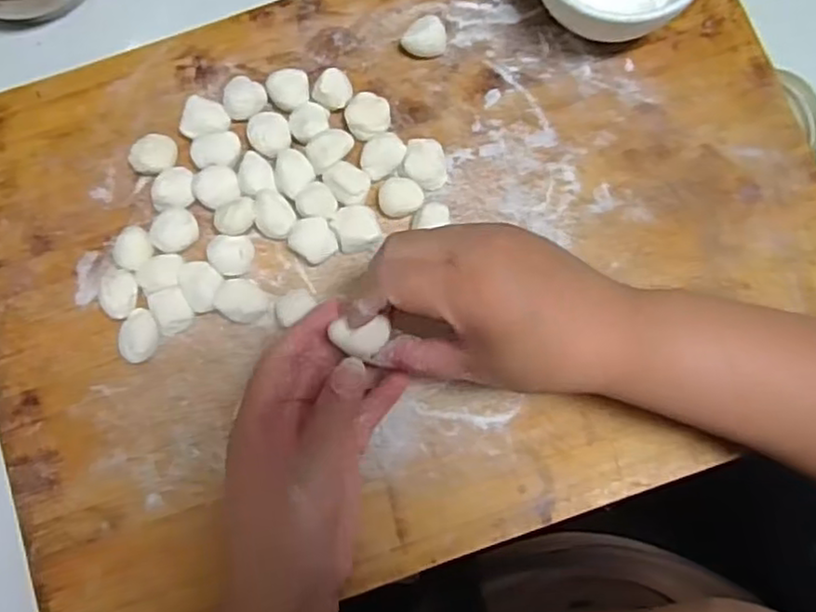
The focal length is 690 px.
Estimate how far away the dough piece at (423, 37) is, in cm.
41.6
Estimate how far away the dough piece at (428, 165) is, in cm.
40.1
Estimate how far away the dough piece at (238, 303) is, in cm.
39.6
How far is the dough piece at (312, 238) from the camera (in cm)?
39.3
